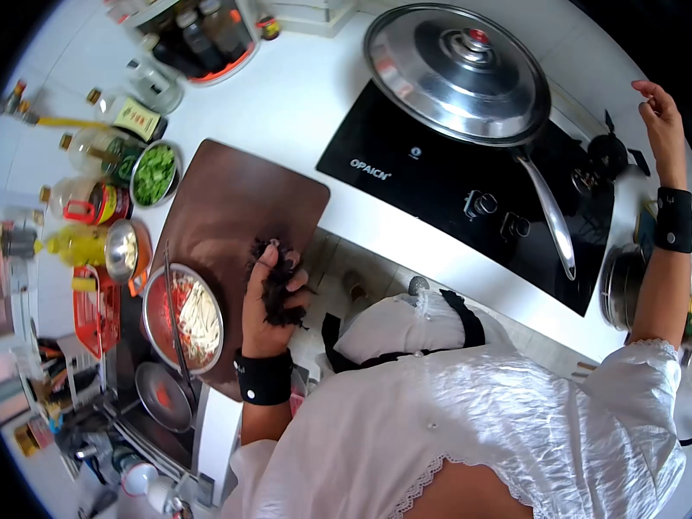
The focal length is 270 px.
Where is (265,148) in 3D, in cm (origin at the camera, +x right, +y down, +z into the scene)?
(-16.8, -22.6, 49.3)

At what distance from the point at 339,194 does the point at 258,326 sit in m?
0.309

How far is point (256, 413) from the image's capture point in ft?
0.864

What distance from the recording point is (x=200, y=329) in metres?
0.424

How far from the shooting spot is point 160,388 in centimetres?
69.7

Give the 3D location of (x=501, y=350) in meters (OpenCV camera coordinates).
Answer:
(0.145, 0.086, 0.209)

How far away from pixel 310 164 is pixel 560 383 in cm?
51.6

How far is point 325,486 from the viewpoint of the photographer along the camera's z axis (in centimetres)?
13.9

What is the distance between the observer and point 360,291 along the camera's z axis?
1232mm

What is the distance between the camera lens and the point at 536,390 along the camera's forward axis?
15.8 cm

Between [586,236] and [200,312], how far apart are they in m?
1.397

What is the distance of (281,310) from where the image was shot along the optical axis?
266mm

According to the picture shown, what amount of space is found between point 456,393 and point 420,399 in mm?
29

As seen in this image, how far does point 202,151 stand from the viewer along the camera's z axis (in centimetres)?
49.5

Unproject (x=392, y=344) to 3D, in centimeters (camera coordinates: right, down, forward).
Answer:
(5.3, 9.9, 29.7)

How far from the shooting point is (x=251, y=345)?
265 millimetres

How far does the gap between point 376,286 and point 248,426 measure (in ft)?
3.324
